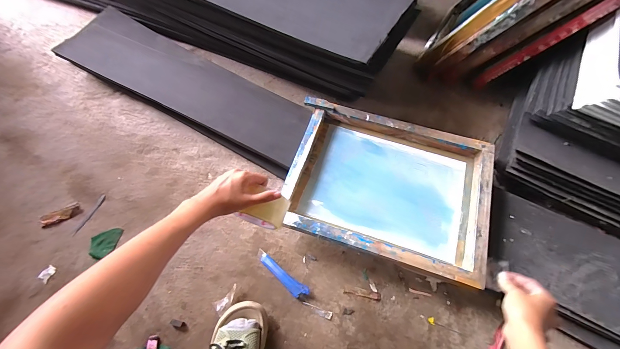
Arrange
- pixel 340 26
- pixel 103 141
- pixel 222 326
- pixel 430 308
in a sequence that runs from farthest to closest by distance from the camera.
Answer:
1. pixel 103 141
2. pixel 340 26
3. pixel 430 308
4. pixel 222 326

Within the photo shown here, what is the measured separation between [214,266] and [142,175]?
323 millimetres

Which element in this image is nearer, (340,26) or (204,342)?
(204,342)

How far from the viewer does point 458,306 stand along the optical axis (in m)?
0.61

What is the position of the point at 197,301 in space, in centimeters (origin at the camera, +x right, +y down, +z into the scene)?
(-24.5, 27.5, 60.6)

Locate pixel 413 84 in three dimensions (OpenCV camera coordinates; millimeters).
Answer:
(340, -294, 912)

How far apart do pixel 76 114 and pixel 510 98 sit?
51.11 inches

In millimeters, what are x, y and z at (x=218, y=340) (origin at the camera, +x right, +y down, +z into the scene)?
(-175, 317, 530)

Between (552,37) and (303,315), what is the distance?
0.91 meters

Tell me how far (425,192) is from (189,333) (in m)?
0.61

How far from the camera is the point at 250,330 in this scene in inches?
21.21

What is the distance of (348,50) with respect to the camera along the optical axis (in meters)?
0.62

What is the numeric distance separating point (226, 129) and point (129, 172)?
281mm

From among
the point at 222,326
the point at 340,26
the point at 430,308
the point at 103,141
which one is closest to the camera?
the point at 222,326

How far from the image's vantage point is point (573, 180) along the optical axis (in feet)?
2.04

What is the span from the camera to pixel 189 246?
2.159ft

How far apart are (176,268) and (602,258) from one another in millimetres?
942

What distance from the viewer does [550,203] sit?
2.340 ft

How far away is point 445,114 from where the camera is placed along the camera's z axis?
837 millimetres

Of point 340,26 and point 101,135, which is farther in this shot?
point 101,135

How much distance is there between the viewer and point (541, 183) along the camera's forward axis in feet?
2.17

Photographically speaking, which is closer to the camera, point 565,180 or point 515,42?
point 565,180

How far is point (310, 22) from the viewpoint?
0.69 m
